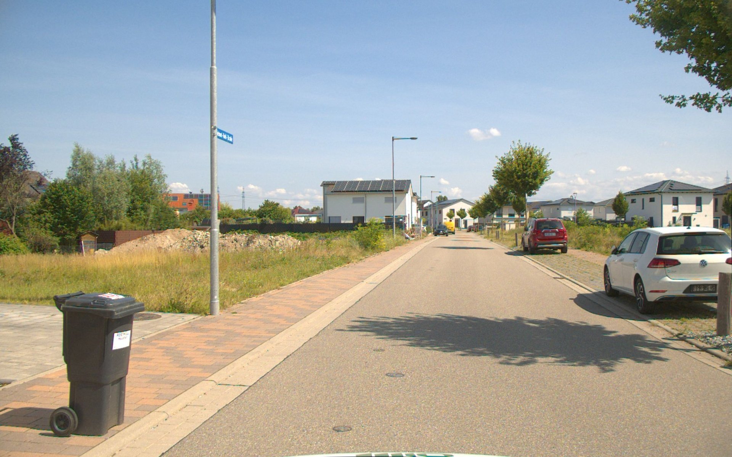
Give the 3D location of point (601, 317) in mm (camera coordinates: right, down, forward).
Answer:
(3929, 1515, 10555)

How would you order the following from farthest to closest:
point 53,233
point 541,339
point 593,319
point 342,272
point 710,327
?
point 53,233 > point 342,272 > point 593,319 > point 710,327 > point 541,339

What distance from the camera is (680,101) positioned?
812 cm

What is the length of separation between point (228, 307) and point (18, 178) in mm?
43734

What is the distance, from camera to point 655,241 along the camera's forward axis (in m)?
10.8

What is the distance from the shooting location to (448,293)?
45.1ft

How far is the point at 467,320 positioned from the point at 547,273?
398 inches

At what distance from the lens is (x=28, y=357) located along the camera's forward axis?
6698mm

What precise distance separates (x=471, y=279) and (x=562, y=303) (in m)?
4.89

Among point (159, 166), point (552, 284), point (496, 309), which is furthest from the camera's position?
point (159, 166)

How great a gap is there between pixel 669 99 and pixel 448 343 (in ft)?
14.0

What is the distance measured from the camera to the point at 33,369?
20.6 ft

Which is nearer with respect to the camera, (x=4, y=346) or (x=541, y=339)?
(x=4, y=346)

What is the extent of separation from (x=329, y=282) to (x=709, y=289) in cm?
857

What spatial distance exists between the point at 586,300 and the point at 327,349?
7282mm

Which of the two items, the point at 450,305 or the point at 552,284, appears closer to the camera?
the point at 450,305

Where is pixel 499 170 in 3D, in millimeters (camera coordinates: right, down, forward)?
(7573, -3060, 36672)

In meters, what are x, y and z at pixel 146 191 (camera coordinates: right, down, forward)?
(-23.93, -3.37, 65.22)

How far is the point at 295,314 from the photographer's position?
33.7 feet

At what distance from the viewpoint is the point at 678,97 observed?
27.0 feet

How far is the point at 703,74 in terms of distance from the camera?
7.74 meters

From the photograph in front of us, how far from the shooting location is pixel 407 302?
1210cm

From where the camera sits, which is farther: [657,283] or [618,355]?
[657,283]
